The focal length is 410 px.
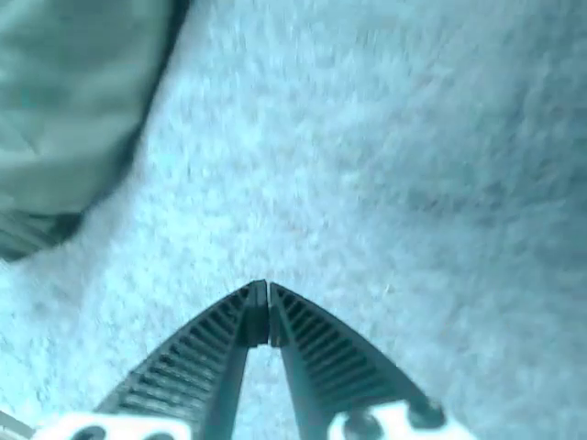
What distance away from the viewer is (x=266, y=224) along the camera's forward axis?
0.194 meters

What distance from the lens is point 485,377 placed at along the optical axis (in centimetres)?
17.4

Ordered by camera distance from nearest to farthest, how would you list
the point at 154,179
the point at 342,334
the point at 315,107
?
the point at 342,334, the point at 315,107, the point at 154,179

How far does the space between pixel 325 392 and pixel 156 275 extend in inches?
5.92

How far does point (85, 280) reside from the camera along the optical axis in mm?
226

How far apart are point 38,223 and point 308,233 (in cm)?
13.6

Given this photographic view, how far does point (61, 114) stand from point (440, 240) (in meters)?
0.177

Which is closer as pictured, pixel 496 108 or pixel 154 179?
pixel 496 108

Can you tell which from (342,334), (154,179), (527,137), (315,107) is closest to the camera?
(342,334)

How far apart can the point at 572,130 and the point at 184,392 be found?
16.3 cm

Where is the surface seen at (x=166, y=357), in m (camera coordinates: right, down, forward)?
(-0.028, 0.031, 0.094)

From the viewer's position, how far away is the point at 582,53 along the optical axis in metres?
0.154

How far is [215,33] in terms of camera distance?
0.192 m

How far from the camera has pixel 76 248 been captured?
0.226 m

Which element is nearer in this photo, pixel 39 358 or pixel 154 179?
pixel 154 179

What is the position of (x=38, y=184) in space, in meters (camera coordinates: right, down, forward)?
(-0.117, -0.017, 0.192)

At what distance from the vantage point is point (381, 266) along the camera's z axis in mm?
181

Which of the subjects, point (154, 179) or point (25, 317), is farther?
point (25, 317)

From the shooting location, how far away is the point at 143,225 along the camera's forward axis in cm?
21.3

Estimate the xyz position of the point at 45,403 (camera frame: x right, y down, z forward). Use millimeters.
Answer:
(-144, 107, 242)

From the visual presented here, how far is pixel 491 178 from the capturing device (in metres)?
0.166

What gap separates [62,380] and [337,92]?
21.8 centimetres

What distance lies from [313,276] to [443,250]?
5.8 cm
